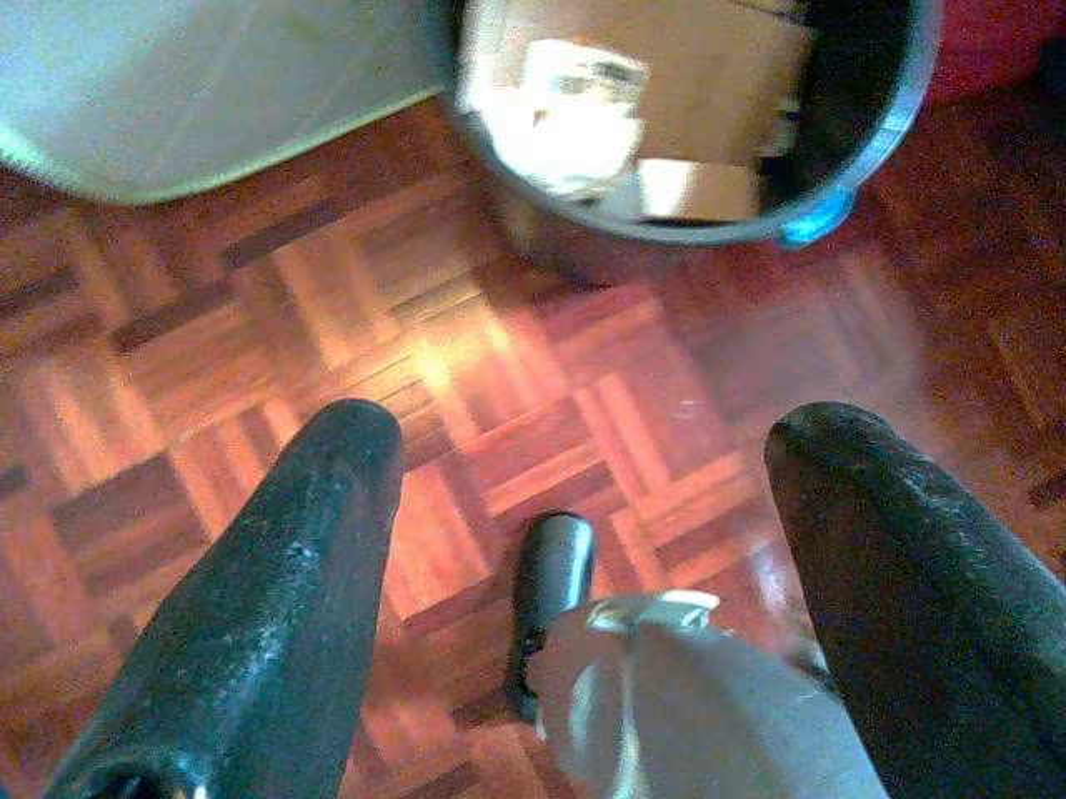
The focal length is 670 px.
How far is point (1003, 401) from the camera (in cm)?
69.5
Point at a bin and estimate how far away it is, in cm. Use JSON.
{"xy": [683, 102], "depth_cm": 50.6}
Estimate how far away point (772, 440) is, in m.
0.104
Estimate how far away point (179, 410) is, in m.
0.629
